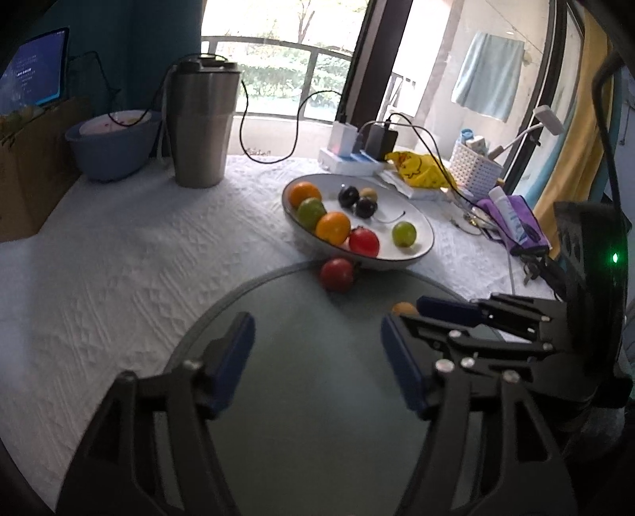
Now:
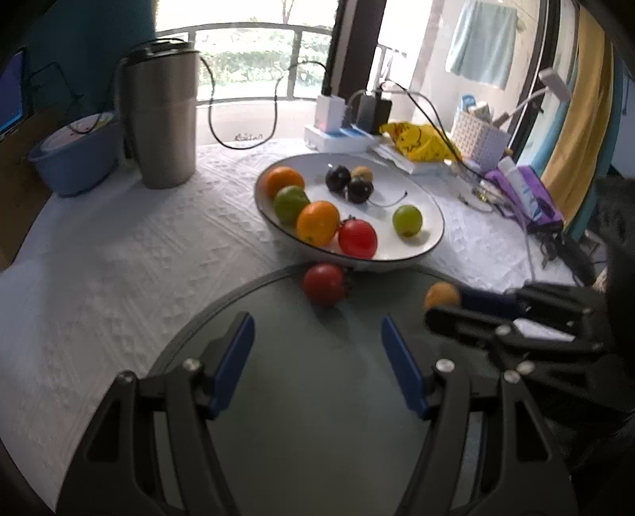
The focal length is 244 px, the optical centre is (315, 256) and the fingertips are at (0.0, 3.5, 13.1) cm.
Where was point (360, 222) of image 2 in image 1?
[367, 230]
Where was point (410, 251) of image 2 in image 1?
[405, 256]
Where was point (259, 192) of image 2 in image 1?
[285, 200]
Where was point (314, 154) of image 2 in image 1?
[329, 174]
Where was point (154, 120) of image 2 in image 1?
[198, 127]
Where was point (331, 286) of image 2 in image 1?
[343, 275]
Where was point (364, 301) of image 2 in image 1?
[366, 296]
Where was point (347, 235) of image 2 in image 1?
[356, 240]
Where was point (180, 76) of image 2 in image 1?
[224, 92]
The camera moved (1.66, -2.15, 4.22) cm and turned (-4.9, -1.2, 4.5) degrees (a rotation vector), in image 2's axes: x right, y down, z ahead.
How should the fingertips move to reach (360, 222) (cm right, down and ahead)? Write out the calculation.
In image 1: (367, 230)
Lens distortion: small
Corrected for the turn = (367, 230) rotated by (4.9, 1.2, -4.5) degrees = (370, 204)
Disparity in y = 204 − 222 = -18 px
Pixels from centre = 204 − 256 = -52 px
Depth = (focal length × move down − pixels from centre × move ahead) ÷ disparity = (244 × (-2.15) − (-52) × 4.22) ÷ (-18) = (-524.6 − (-219.44)) ÷ (-18) = -305.16 ÷ (-18) = 17.0 cm
Right of the camera = (x − centre x) × depth ÷ focal length = (360 − 315) × 17.0 ÷ 244 = 3.1 cm
Down from the camera = (y − centre y) × depth ÷ focal length = (222 − 256) × 17.0 ÷ 244 = -2.4 cm
Offset = (right, down, depth) − fingertips = (3.1, -2.4, 17.0) − (0.0, 3.5, 13.1) = (3.1, -5.9, 3.9) cm
Between the fingers? no
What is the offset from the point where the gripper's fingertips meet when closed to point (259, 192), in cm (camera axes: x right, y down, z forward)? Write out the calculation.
In image 1: (285, 200)
Lens distortion: too large to triangulate
Estimated depth ≈ 19.5 cm
Right of the camera ≈ -4.7 cm
Down from the camera ≈ -5.3 cm
Offset = (right, down, depth) − fingertips = (-4.7, -5.3, 19.5) − (0.0, 3.5, 13.1) = (-4.7, -8.8, 6.4) cm
Between the fingers? no
